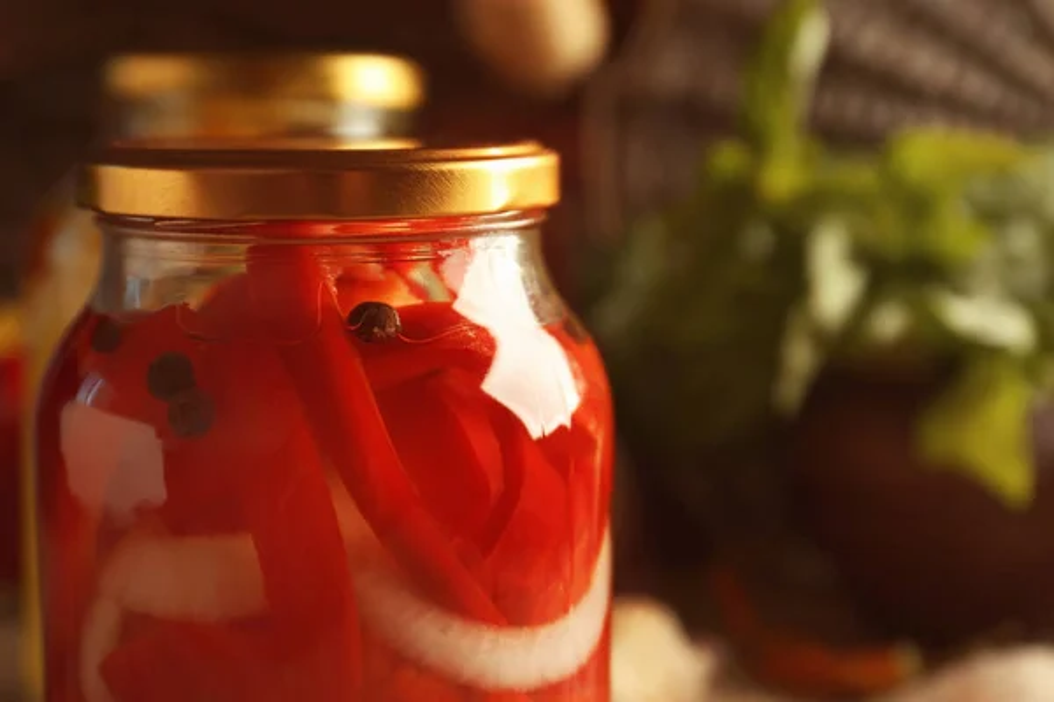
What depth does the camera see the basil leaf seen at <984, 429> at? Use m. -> 0.497
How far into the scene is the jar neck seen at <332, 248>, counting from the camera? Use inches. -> 13.5
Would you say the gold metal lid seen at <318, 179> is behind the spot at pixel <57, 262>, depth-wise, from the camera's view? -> no
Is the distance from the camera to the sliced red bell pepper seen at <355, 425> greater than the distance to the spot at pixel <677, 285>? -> no
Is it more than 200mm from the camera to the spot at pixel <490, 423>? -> yes
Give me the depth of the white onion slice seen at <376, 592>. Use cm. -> 33.1
